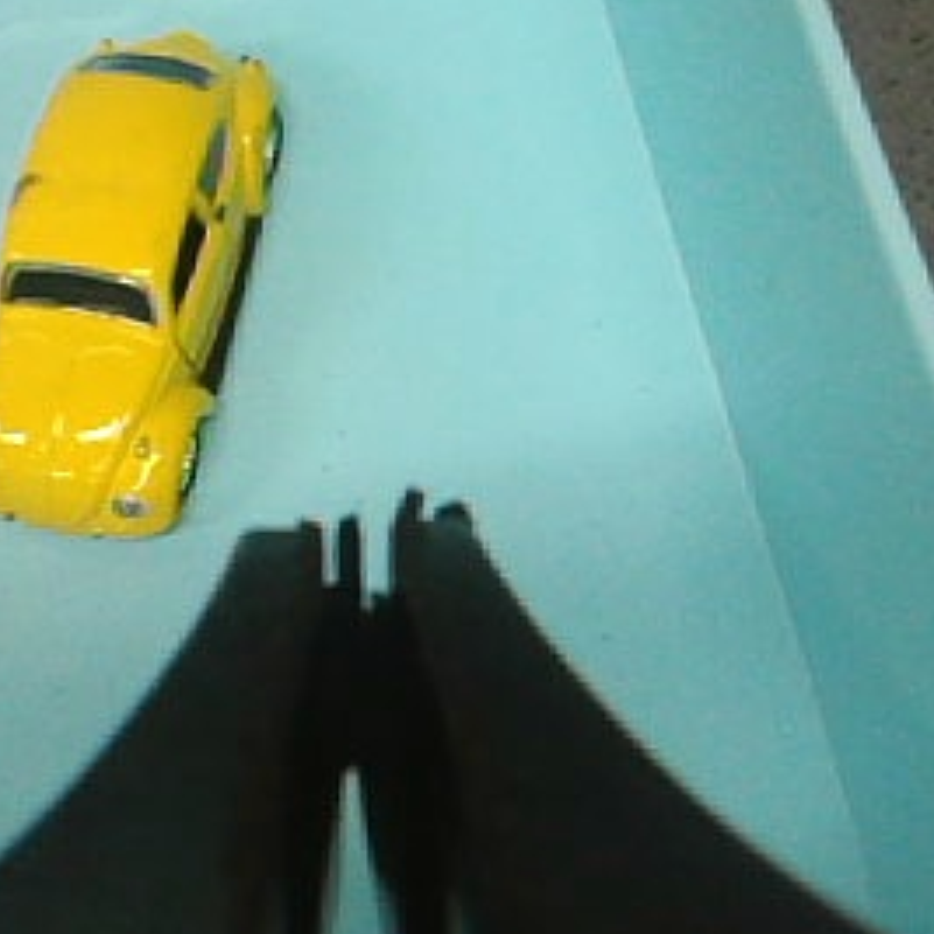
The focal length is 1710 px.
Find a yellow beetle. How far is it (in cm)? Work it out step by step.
Position in the image: (75, 425)
Edge pixels: (47, 527), (178, 33)
Apparent size = √((178 - 47)² + (527 - 33)²) = 511 px
Physical size ≈ 9.9 cm
Distance = focal length · physical size / apparent size = 1710 · 9.9 / 511 = 33.1 cm
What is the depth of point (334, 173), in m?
0.358
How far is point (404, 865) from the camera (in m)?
0.104
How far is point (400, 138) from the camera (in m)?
0.361
